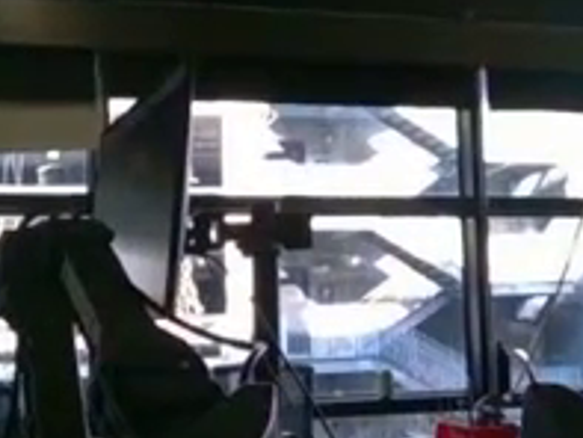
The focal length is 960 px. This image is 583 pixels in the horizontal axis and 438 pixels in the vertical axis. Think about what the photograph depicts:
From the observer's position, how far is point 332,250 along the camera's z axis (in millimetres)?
3662

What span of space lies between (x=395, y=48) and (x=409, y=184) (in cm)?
53.3

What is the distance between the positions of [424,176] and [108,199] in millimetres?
2354

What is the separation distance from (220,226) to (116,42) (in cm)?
211.8

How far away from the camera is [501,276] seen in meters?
3.785

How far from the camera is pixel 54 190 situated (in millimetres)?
3565

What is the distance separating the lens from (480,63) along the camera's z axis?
150.87 inches

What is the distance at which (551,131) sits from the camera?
3.922 meters

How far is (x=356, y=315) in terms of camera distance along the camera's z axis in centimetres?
363.3

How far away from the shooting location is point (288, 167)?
3.702 metres

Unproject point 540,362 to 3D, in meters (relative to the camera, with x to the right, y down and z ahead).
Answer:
(0.992, 0.572, 3.759)

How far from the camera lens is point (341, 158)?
3.742 meters

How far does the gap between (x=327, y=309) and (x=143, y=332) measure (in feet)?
9.801

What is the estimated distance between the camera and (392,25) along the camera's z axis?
3.775m

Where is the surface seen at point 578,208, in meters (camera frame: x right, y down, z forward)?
(1.180, -0.041, 3.893)

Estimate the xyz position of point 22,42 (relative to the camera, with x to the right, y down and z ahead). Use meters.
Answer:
(-0.963, -0.630, 3.501)
